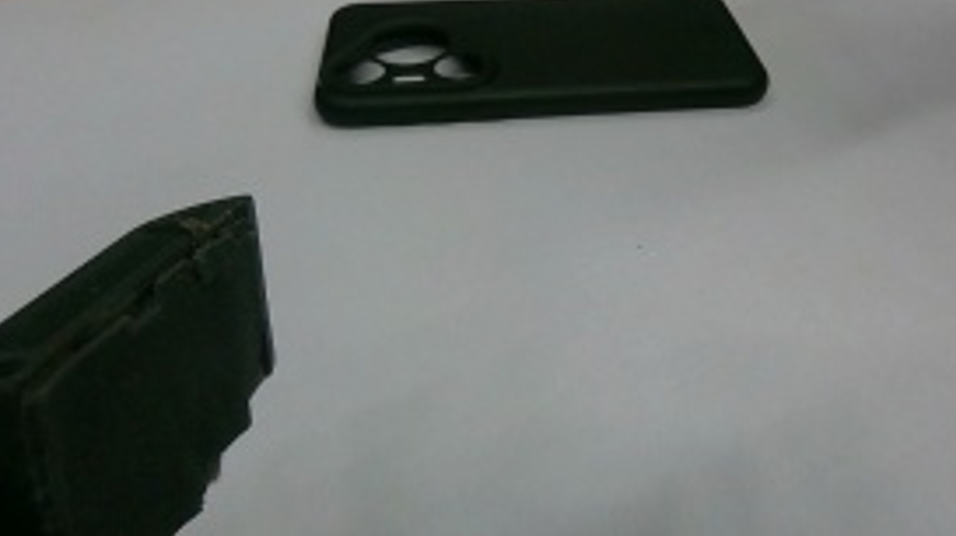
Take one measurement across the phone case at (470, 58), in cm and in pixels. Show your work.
Physical span ≈ 16.1 cm
Edge pixels: (321, 67), (748, 44)
Span in pixels = √((748 − 321)² + (67 − 44)²) = 428 px
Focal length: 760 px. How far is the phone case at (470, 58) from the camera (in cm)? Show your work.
Distance = focal length × physical span / span in pixels = 760 × 16.1 / 428 = 28.6 cm
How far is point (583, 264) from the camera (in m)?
0.220
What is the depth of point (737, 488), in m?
0.169
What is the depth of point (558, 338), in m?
0.199
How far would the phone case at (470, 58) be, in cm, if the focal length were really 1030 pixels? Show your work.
Distance = focal length × physical span / span in pixels = 1030 × 16.1 / 428 = 38.7 cm
